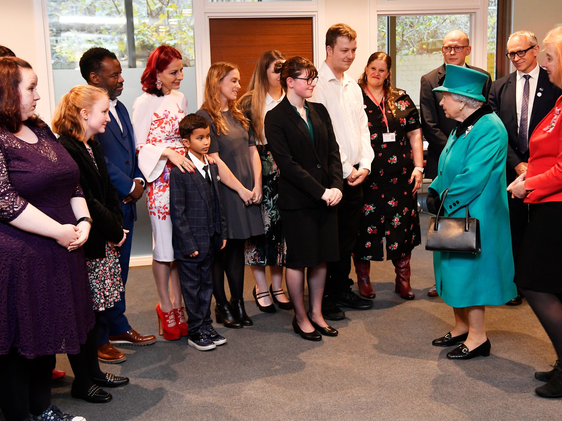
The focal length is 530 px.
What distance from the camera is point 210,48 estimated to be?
16.9ft

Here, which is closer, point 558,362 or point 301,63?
point 558,362

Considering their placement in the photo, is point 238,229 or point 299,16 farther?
point 299,16

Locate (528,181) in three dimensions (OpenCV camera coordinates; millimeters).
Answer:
(1149, -137, 2458)

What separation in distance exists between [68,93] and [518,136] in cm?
284

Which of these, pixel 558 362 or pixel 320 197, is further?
pixel 320 197

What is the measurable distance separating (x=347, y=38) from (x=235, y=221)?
1369mm

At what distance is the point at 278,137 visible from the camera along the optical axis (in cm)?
306

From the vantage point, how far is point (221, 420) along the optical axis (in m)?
2.34

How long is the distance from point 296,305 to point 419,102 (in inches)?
81.1

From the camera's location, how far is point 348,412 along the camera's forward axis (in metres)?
2.35

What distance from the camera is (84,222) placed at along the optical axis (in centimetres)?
222

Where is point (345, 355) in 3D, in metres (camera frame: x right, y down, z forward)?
(0.36, 0.82, 2.97)

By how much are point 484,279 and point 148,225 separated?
351cm

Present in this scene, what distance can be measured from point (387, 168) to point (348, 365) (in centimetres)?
152

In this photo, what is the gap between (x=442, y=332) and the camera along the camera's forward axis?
128 inches

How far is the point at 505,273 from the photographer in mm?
2769

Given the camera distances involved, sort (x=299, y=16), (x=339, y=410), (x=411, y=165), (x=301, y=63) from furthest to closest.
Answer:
(x=299, y=16) > (x=411, y=165) > (x=301, y=63) > (x=339, y=410)

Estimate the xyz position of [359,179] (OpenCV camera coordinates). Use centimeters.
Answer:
(51, -20, 347)

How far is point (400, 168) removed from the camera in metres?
3.81

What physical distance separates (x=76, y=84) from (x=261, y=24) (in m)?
1.88

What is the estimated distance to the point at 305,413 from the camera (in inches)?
93.0

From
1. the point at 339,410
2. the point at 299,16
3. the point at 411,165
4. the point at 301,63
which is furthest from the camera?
the point at 299,16
